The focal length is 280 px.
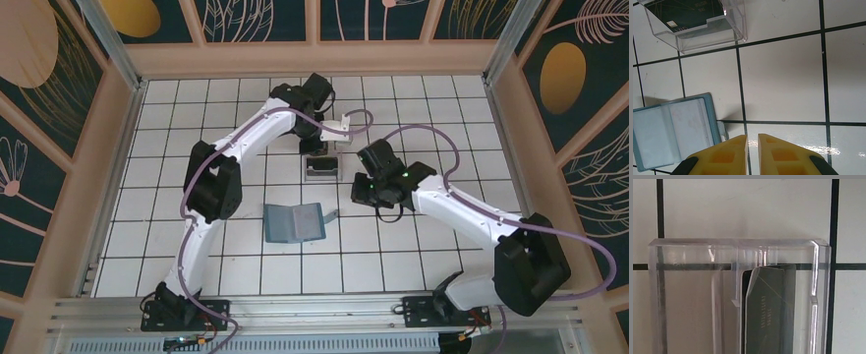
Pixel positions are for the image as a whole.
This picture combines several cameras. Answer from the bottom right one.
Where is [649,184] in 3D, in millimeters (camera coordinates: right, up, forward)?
(-60, 49, 163)

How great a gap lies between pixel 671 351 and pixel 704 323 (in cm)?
2.9

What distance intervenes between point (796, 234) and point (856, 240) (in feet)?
0.109

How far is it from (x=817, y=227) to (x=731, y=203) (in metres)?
0.051

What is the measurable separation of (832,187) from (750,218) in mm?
48

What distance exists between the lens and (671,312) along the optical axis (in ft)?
0.545

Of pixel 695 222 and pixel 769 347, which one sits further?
pixel 695 222

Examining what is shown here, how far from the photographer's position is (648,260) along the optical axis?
6.49 inches

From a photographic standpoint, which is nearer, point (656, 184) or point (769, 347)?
point (769, 347)

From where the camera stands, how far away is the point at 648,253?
16.5 centimetres

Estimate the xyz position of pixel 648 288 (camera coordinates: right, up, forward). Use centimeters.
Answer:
(-6.3, -1.3, 16.6)

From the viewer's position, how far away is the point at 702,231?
164 mm

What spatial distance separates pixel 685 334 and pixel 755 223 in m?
0.079

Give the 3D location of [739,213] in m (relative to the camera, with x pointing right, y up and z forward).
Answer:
(-0.006, 0.030, 0.164)

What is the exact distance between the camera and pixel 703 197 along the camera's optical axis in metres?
0.163

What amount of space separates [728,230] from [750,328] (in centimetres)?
6.9

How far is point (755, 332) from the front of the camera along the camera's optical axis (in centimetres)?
12.0

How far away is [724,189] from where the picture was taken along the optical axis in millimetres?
163

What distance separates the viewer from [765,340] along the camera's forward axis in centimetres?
13.0

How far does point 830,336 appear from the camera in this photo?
0.552ft

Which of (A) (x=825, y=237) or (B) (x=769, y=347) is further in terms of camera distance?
(A) (x=825, y=237)
